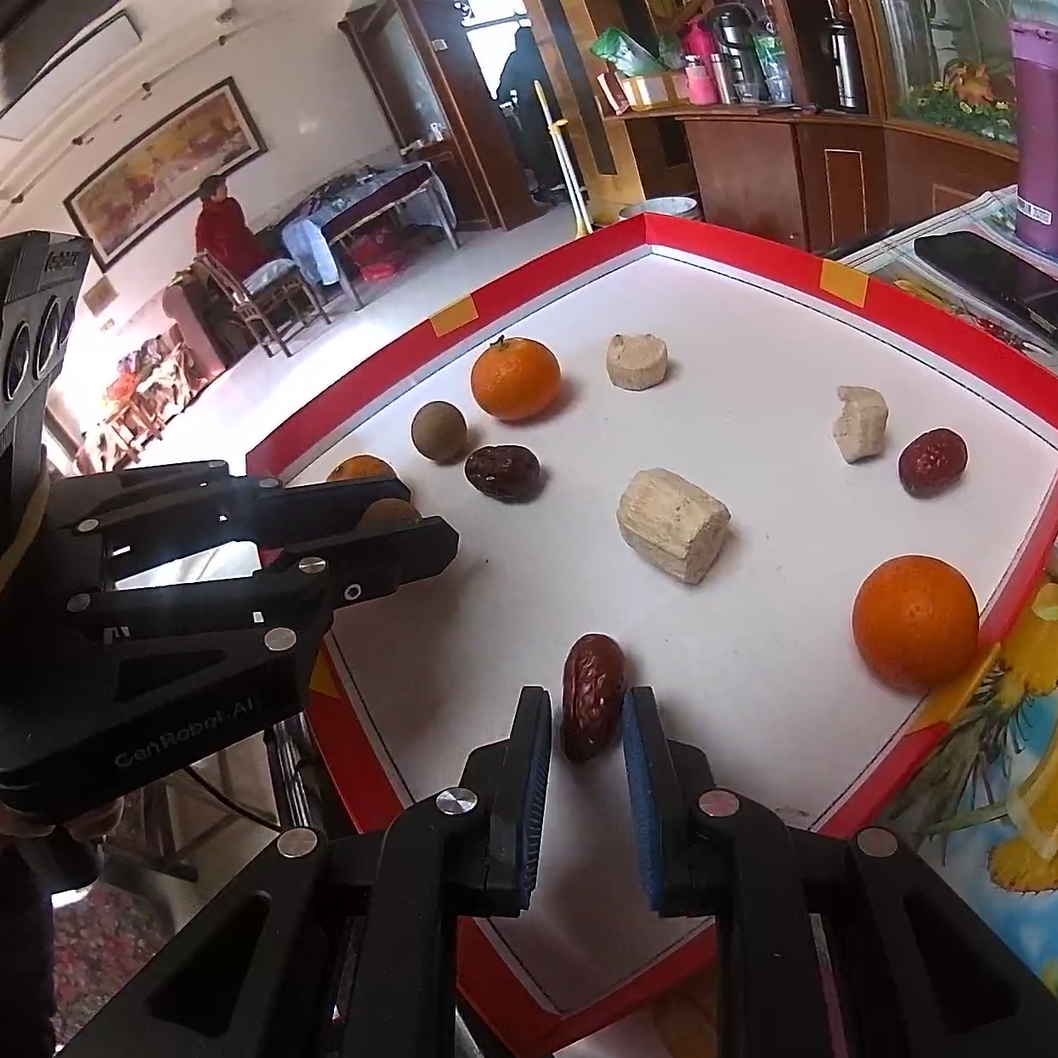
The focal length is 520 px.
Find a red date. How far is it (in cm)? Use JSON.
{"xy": [591, 706], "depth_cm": 12.2}
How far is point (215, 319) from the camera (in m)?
2.890
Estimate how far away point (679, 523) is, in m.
0.133
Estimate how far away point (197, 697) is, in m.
0.073
